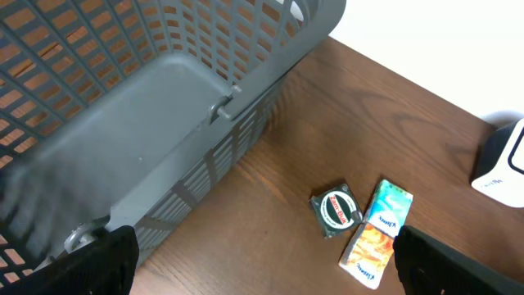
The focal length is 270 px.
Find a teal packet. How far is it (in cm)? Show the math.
Pixel: (386, 214)
Endpoints: (373, 199), (405, 218)
Size in the image = √((405 - 373)² + (218 - 199)²) = 37 px
Physical size ≈ 5.3 cm
Depth = focal length · physical size / size in the image = 270 · 5.3 / 37 = 38.7 cm
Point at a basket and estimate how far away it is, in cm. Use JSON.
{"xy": [141, 79], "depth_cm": 44.9}
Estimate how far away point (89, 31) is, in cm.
33.4
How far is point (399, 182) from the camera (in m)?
0.45
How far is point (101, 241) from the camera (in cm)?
8.2
